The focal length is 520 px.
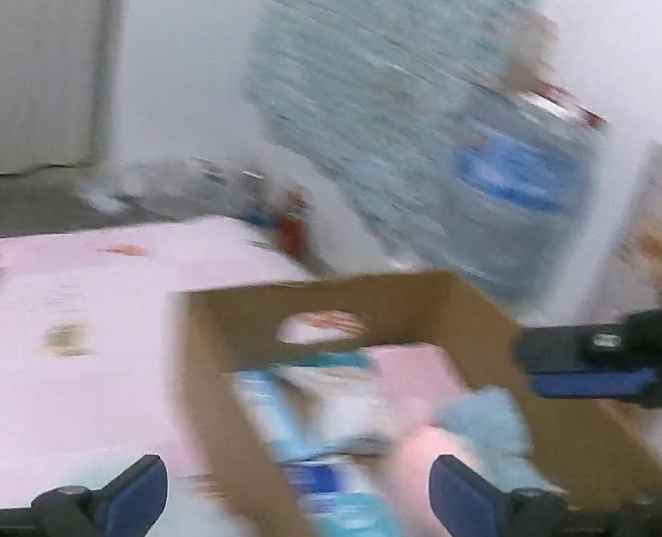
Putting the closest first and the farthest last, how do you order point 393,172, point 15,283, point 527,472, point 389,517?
point 389,517, point 527,472, point 15,283, point 393,172

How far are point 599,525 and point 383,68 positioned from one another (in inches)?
57.31

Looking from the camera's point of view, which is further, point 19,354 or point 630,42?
point 630,42

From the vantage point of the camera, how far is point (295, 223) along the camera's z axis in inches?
70.34

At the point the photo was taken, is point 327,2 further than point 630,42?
Yes

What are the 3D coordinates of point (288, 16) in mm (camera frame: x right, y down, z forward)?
(-142, -942, 1784)

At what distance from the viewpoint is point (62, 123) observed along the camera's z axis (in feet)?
6.77

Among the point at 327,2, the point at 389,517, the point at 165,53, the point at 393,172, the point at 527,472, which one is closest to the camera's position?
the point at 389,517

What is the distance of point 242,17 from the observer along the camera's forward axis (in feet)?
6.38

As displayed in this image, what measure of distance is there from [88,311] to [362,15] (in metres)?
1.28

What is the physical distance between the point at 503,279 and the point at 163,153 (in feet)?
5.56

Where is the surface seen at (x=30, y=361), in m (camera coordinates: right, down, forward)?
(-0.287, 0.082, 0.439)

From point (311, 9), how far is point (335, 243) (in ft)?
2.72

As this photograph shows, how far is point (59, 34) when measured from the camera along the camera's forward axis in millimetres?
1863

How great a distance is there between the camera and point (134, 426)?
15.81 inches

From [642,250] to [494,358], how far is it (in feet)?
1.19

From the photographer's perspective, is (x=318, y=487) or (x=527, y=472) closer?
(x=318, y=487)

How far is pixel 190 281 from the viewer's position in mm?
624

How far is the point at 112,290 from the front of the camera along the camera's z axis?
574 mm

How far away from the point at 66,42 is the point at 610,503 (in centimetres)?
235.6

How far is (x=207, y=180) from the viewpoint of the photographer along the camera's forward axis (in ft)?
6.33

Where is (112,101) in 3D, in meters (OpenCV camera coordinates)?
(-0.895, -0.730, 1.996)

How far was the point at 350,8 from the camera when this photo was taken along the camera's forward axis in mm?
1493
